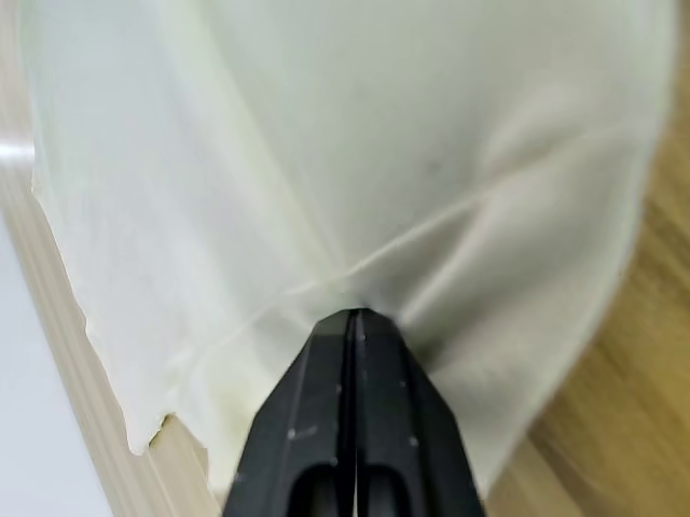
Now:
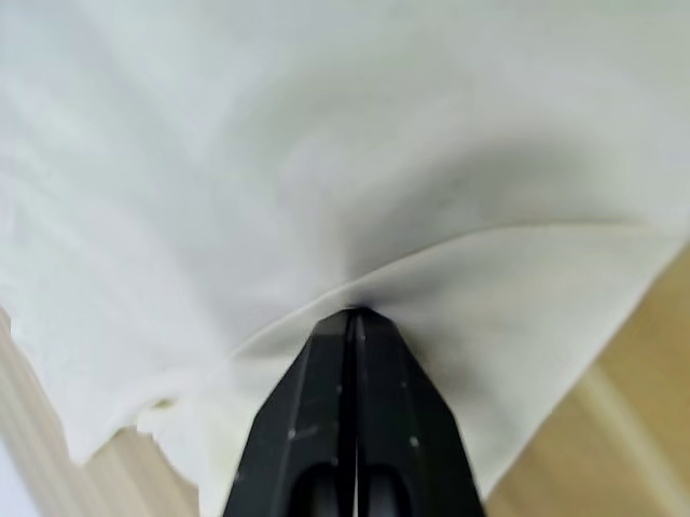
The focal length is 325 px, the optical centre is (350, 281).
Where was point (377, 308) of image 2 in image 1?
moved
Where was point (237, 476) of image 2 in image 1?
on the gripper
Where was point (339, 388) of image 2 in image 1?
on the gripper
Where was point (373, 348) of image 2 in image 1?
on the gripper
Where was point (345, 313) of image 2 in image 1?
on the gripper
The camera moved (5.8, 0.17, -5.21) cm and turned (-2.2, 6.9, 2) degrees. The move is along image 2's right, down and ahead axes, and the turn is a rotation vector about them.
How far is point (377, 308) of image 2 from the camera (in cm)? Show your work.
Match in image 1: it moved, so can't triangulate
Depth ≈ 8.8 cm
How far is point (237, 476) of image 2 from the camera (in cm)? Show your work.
Match in image 1: it moves with the camera, so can't triangulate
Depth ≈ 5.3 cm
